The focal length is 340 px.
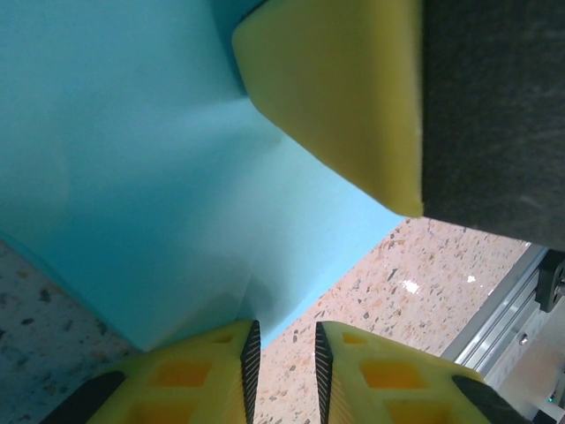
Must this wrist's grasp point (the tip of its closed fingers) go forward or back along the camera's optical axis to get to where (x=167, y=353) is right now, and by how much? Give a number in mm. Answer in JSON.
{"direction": "back", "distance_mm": 21}

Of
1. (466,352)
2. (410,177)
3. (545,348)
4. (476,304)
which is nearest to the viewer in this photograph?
(410,177)

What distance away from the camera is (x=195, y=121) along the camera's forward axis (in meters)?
0.064

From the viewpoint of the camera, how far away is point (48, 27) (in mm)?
47

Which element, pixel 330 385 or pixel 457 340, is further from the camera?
pixel 457 340

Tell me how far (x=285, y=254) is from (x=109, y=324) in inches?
1.72

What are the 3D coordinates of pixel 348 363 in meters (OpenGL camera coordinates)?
(0.013, -0.030, -0.067)

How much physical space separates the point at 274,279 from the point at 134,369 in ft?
0.128

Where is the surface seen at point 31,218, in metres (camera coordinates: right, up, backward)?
(-0.040, -0.001, -0.054)

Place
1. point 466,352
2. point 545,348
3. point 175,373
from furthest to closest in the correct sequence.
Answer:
1. point 545,348
2. point 466,352
3. point 175,373

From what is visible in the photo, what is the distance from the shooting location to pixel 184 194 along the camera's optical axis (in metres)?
0.068

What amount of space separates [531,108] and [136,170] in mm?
58

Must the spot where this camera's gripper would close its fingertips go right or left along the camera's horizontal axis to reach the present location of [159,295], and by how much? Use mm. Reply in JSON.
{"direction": "left", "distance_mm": 27}

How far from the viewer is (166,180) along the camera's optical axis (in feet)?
0.214

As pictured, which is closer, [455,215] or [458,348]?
[455,215]

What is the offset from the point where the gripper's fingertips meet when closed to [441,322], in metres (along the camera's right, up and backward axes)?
(0.081, -0.023, -0.082)

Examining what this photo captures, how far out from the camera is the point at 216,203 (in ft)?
0.241

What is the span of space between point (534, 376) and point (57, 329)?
21.15 inches

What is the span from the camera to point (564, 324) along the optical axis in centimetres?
39.9

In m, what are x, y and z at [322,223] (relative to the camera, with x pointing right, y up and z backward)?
(0.011, -0.003, -0.095)

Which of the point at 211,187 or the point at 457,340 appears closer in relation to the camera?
the point at 211,187

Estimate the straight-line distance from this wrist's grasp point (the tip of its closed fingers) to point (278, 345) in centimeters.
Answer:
1.2

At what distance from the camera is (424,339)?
0.557 ft

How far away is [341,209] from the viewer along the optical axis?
0.098 m

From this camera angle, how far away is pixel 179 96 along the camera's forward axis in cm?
6.1

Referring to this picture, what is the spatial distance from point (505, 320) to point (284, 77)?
273 millimetres
